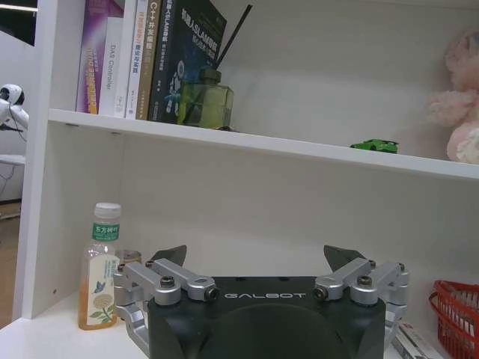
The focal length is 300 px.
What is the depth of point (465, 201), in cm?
60.4
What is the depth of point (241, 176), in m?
0.658
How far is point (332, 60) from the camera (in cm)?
61.6
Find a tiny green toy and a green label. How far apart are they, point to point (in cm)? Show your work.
Tiny green toy: at (378, 145), depth ≈ 44.0 cm
Green label: at (103, 232), depth ≈ 47.0 cm
Gap in the image plane ≈ 44.7 cm
Depth gap = 47.0 − 44.0 = 3.0 cm
Total distance = √(gap in the image plane² + depth gap²) = √(44.7² + 3.0²) = 44.8 cm
